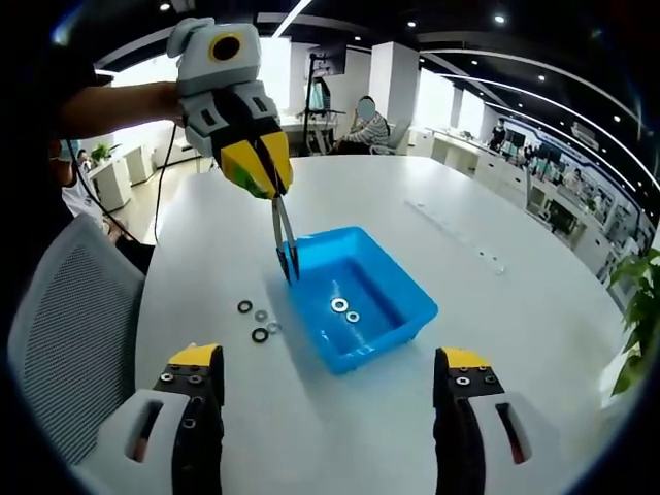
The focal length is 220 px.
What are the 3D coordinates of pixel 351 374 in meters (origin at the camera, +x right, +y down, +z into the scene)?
(0.019, 0.120, 0.189)

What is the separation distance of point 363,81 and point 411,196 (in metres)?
4.23

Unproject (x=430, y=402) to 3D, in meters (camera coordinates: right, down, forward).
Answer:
(0.098, 0.149, 0.162)

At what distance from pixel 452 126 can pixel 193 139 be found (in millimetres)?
5894

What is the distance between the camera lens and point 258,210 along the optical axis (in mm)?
430

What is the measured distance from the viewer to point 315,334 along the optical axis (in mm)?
198

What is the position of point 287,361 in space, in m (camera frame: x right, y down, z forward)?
(-0.044, 0.109, 0.196)

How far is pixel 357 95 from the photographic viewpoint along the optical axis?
3.44 metres

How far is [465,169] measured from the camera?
8.982ft

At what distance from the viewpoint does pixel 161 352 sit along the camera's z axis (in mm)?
173

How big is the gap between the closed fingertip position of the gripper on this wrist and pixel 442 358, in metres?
0.08

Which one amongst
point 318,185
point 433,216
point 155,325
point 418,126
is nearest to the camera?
point 155,325

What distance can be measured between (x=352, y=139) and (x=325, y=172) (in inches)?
67.53

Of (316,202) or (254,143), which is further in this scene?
(316,202)

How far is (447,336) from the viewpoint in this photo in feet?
0.74

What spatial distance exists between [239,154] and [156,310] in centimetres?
24.2

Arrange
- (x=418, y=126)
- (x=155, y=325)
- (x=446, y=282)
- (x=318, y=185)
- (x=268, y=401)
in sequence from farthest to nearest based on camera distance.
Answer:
(x=418, y=126)
(x=318, y=185)
(x=446, y=282)
(x=155, y=325)
(x=268, y=401)

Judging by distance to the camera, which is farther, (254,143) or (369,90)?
(369,90)

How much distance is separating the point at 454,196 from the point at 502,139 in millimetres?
4611

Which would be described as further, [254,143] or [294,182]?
[294,182]

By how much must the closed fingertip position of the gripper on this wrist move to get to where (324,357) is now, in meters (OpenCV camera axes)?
(-0.011, 0.040, 0.069)

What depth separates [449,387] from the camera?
9.2cm

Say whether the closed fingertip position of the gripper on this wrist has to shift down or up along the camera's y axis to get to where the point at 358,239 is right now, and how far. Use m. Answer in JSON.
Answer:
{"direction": "up", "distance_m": 0.079}

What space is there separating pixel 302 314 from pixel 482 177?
8.762ft

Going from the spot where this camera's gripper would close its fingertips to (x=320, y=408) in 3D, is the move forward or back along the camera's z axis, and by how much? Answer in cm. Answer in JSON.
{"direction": "forward", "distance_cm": 3.4}

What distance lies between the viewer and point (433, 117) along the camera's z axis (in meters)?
3.83

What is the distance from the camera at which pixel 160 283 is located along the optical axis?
0.825 feet
